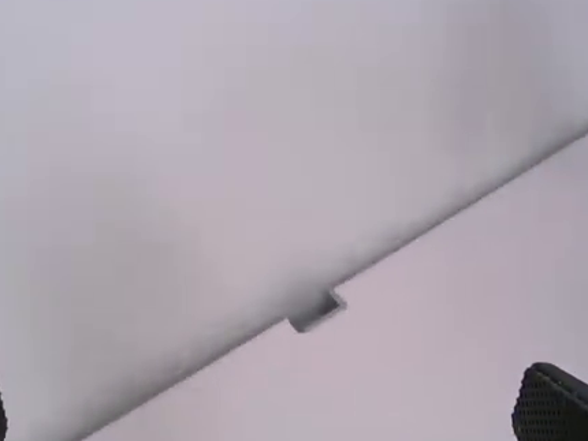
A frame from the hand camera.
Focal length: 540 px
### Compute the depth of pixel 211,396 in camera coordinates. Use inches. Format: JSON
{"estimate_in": 22}

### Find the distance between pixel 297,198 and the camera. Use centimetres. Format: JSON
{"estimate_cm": 57}

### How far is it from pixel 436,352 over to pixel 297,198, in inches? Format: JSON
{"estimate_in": 8}

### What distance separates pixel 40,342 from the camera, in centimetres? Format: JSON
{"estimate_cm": 48}

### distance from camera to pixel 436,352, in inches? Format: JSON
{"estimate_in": 22}

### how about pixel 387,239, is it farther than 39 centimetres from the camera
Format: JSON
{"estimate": true}

